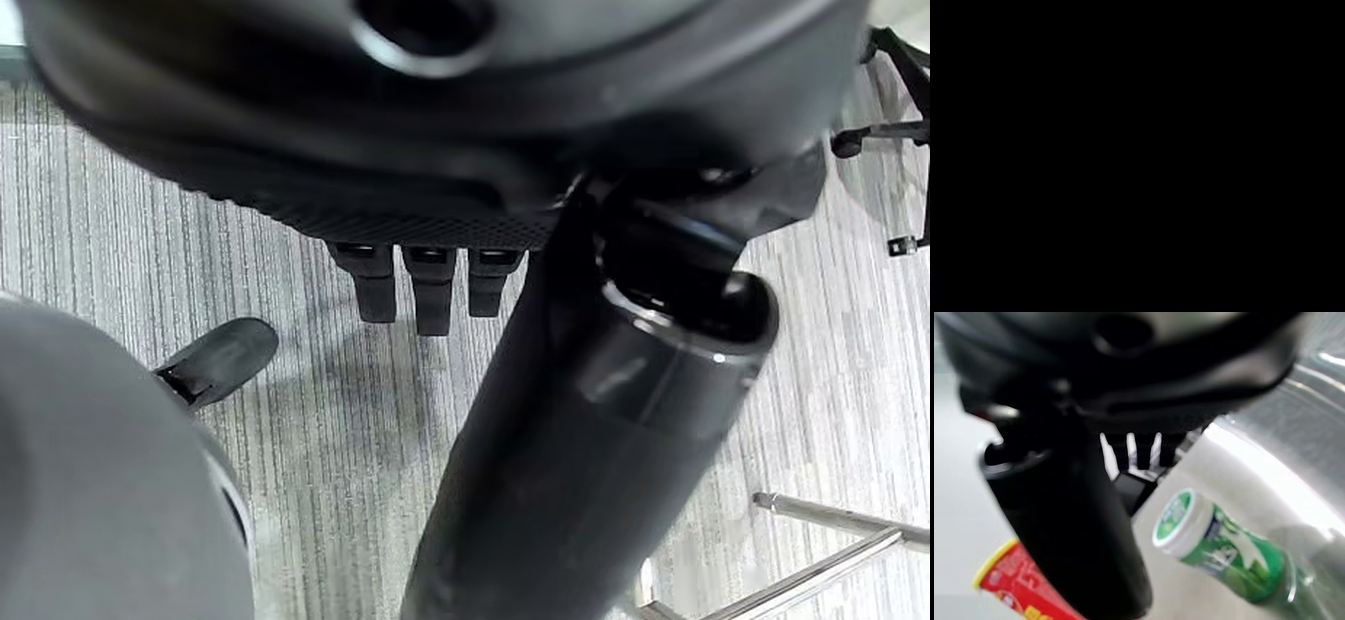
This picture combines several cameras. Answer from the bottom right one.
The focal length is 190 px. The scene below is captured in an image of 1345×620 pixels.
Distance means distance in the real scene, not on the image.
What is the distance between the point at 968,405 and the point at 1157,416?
0.203 feet

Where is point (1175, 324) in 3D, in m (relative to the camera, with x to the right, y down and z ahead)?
(0.008, -0.033, 0.043)

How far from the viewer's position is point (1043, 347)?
0.147 ft

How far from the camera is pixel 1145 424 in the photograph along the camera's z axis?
0.070 m

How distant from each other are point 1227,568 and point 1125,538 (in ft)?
0.286

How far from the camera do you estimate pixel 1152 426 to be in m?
0.072

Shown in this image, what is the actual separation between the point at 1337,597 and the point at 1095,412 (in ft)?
0.628

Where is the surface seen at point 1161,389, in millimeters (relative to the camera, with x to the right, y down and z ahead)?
(6, -23, 54)

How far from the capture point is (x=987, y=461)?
6.6 cm

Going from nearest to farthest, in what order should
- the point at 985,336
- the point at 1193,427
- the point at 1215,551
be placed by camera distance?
the point at 985,336 → the point at 1193,427 → the point at 1215,551

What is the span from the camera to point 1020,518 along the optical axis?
0.203ft

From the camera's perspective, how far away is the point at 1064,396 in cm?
5.4

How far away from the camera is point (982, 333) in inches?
1.69

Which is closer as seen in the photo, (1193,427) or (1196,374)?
(1196,374)

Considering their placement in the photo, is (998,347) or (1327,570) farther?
(1327,570)

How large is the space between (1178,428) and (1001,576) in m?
0.235

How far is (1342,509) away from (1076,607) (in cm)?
21.1

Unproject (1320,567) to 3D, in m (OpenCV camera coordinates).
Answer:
(0.140, 0.073, 0.148)

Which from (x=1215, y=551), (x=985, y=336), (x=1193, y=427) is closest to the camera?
(x=985, y=336)

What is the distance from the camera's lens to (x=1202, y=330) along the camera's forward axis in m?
0.044

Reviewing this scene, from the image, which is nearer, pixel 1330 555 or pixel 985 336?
pixel 985 336

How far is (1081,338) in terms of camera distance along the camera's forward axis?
4.4cm

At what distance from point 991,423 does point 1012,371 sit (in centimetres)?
3.4
